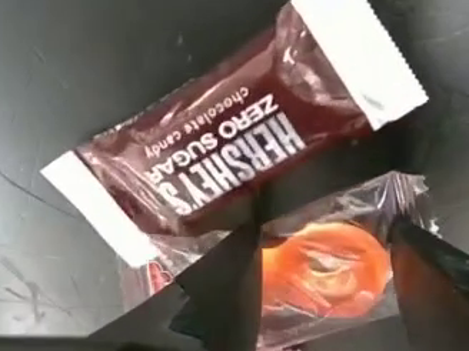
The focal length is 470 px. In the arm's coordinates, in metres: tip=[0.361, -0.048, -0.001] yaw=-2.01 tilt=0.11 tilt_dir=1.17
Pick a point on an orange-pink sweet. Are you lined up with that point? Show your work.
Orange-pink sweet: pixel (321, 261)
Where the gripper would land: (325, 243)
Offset right in the image ~ -0.001 m
Offset up in the image ~ -0.003 m
Image right, in the arm's axes = (cos(yaw), sin(yaw)) = (cos(-2.01), sin(-2.01)) = (-0.425, -0.905)
Image up, in the arm's axes = (-sin(yaw), cos(yaw)) = (0.905, -0.425)
Move = offset right * image right + offset up * image up = -0.001 * (-0.425, -0.905) + (-0.003) * (0.905, -0.425) = (-0.002, 0.002) m
New position = tip + move = (0.361, -0.048) + (-0.002, 0.002) = (0.359, -0.046) m
Length of the move = sqrt((-0.002)**2 + 0.002**2) = 0.003 m
Lined up (within 0.02 m)? 0.003 < 0.02, so yes
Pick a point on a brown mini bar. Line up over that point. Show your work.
Brown mini bar: pixel (232, 163)
Where the gripper would land: (325, 243)
Offset right in the image ~ -0.020 m
Offset up in the image ~ 0.022 m
Image right, in the arm's axes = (cos(yaw), sin(yaw)) = (cos(-2.01), sin(-2.01)) = (-0.425, -0.905)
Image up, in the arm's axes = (-sin(yaw), cos(yaw)) = (0.905, -0.425)
Move = offset right * image right + offset up * image up = -0.020 * (-0.425, -0.905) + 0.022 * (0.905, -0.425) = (0.028, 0.009) m
New position = tip + move = (0.361, -0.048) + (0.028, 0.009) = (0.389, -0.039) m
Length of the move = sqrt(0.028**2 + 0.009**2) = 0.029 m
Lined up before the move (within 0.02 m)? 0.029 >= 0.02, so no
